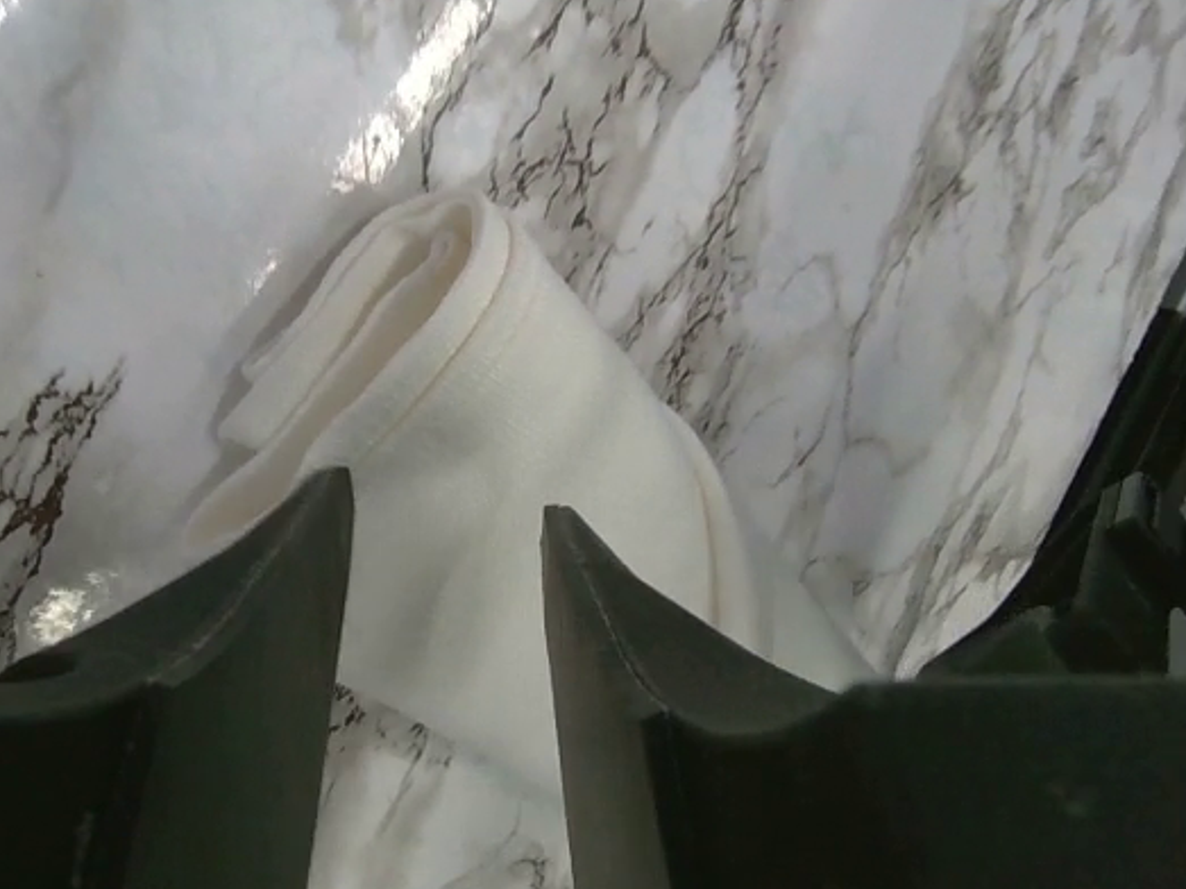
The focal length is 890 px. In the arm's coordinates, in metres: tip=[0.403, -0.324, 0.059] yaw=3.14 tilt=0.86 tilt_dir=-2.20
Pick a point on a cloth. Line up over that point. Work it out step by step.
Cloth: pixel (443, 368)
Spot straight below the gripper: (391, 499)
Gap right in the picture ≈ 0.008 m
Gap up in the picture ≈ 0.024 m
Picture right, in the arm's axes = (cos(yaw), sin(yaw)) = (cos(3.14), sin(3.14)) = (-1.000, 0.002)
Picture up, in the arm's axes = (-sin(yaw), cos(yaw)) = (-0.002, -1.000)
Move = gap right × picture right + gap up × picture up = 0.008 × (-1.000, 0.002) + 0.024 × (-0.002, -1.000) = (-0.008, -0.024) m
New position = tip + move = (0.403, -0.324) + (-0.008, -0.024) = (0.395, -0.348) m
Length of the move = √((-0.008)² + (-0.024)²) = 0.025 m
Lined up to begin with (within 0.02 m)? 0.025 ≥ 0.02, so no
